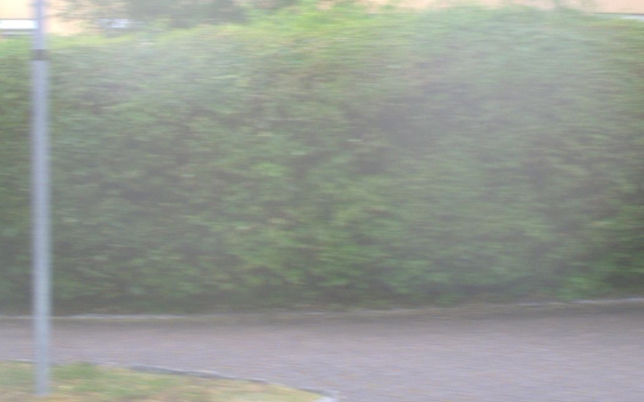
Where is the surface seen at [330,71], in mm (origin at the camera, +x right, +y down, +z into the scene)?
(61, -938, 15388)

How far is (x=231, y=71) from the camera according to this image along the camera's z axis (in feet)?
51.8

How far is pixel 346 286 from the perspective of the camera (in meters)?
15.6

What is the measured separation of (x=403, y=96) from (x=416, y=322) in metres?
1.59

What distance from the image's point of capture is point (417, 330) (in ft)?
47.0

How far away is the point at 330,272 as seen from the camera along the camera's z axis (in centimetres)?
1544

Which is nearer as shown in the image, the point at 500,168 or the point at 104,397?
the point at 104,397

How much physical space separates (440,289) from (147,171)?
2.43m

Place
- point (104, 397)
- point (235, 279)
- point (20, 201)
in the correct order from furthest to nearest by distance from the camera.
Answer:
point (20, 201), point (235, 279), point (104, 397)

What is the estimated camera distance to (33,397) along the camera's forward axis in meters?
9.78

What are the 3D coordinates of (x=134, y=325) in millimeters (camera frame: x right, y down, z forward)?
(-1409, 933, 15928)

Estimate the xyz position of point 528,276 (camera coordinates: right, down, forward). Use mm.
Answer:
(1468, 532, 15145)

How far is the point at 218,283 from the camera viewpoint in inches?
629

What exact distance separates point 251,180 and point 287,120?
587 millimetres

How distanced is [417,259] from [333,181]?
0.88 meters

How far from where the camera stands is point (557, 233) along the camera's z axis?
590 inches

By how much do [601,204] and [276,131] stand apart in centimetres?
240

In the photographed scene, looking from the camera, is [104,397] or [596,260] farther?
[596,260]

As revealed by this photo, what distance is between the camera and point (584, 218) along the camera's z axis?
597 inches

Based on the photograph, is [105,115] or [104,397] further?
[105,115]

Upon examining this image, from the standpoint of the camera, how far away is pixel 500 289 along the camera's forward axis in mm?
15430

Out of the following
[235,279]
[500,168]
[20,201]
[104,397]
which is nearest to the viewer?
[104,397]

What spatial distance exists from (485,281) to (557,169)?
1.00 m
